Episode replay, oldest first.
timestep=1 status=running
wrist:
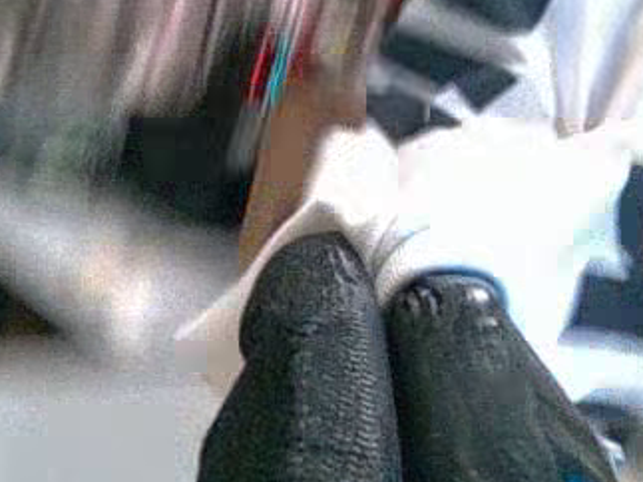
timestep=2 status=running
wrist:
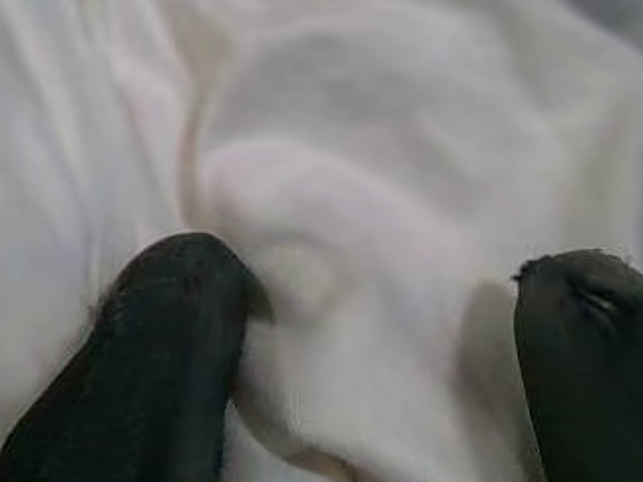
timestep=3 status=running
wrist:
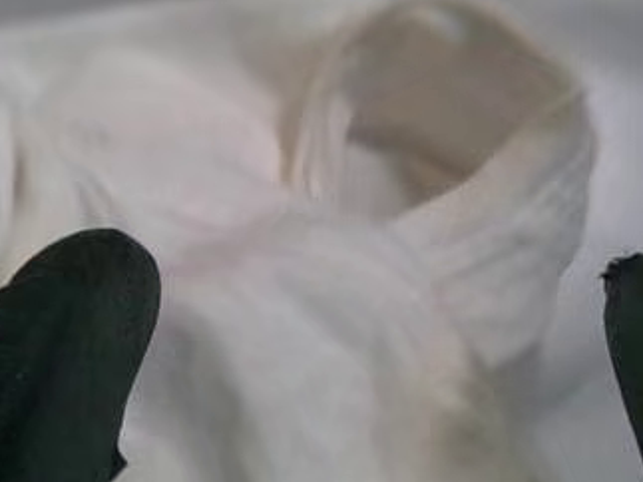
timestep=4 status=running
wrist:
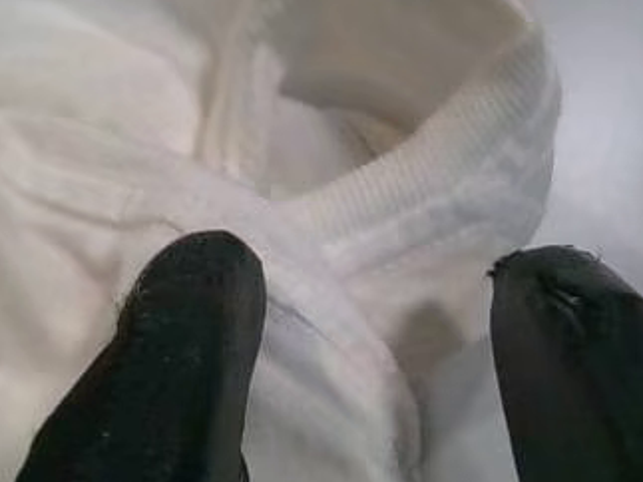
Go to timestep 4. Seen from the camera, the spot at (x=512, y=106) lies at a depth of 12.5 centimeters.
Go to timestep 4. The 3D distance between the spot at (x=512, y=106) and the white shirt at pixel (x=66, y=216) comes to 7.0 centimeters.
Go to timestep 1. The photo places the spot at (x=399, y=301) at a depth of 7.9 centimeters.
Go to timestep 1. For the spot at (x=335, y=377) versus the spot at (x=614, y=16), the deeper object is the spot at (x=614, y=16).
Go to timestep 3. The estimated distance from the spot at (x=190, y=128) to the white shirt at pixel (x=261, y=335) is 7.2 centimeters.
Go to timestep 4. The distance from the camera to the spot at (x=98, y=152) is 12.5 centimeters.
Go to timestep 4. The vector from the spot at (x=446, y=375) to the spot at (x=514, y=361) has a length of 3.8 centimeters.
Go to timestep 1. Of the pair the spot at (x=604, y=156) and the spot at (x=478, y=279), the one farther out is the spot at (x=604, y=156).
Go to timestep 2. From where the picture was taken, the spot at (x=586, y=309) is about 8.1 centimeters away.
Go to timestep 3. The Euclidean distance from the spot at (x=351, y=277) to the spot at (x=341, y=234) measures 1.2 centimeters.
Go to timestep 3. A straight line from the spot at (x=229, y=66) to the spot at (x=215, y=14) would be 1.4 centimeters long.
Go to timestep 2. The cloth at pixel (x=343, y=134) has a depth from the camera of 12.3 centimeters.
